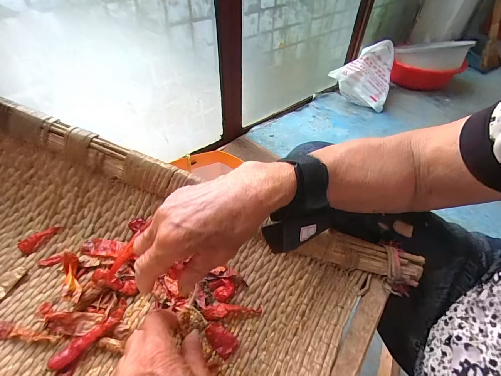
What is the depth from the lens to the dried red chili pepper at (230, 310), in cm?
29.4
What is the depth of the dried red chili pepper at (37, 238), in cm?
35.5
